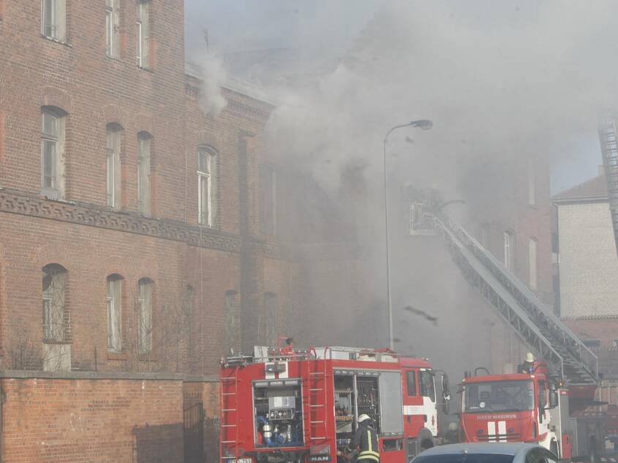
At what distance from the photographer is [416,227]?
3830 centimetres

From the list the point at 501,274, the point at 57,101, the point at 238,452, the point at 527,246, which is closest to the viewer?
the point at 238,452

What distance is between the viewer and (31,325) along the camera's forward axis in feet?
87.7

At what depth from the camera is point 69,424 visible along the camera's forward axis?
2038cm

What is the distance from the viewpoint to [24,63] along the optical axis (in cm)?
2722

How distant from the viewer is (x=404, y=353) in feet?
135

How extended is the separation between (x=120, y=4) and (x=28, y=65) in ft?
15.3

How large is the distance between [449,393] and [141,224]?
421 inches

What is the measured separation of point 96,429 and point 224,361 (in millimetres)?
2999

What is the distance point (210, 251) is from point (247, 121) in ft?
17.1

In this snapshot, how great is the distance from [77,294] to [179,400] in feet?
19.4

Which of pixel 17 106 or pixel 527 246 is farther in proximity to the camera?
pixel 527 246

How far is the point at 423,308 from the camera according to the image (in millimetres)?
41967

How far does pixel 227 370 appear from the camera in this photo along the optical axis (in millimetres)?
20065

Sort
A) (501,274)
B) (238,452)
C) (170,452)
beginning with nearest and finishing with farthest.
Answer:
(238,452) < (170,452) < (501,274)

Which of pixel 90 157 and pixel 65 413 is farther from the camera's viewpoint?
pixel 90 157

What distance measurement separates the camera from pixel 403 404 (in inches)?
866

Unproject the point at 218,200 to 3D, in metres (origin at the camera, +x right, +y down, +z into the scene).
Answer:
(-2.88, -1.00, 36.24)

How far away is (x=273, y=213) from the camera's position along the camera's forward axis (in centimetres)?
3942

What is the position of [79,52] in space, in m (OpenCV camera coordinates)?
(-5.86, -4.56, 29.05)

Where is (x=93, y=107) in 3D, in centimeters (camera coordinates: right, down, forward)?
(-559, -322, 2957)

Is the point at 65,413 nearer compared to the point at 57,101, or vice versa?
the point at 65,413

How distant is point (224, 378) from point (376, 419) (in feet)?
9.60
